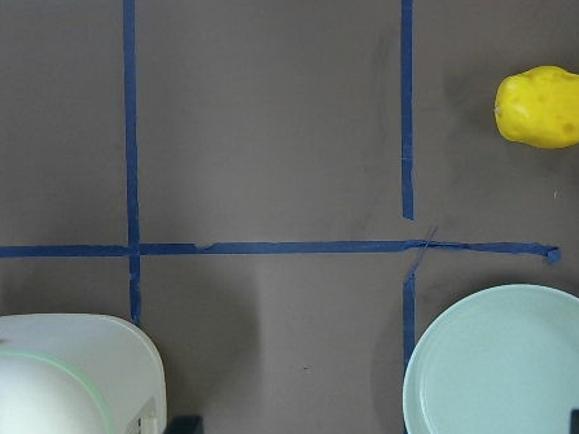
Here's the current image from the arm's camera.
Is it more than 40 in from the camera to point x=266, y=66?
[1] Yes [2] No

[2]

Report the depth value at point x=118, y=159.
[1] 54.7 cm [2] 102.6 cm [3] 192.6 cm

[1]

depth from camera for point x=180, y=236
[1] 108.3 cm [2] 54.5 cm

[2]

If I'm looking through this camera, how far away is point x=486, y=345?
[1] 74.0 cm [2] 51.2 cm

[2]

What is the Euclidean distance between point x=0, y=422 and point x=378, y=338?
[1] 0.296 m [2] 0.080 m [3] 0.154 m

[1]

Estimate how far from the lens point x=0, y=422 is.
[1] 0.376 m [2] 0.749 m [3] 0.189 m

[1]

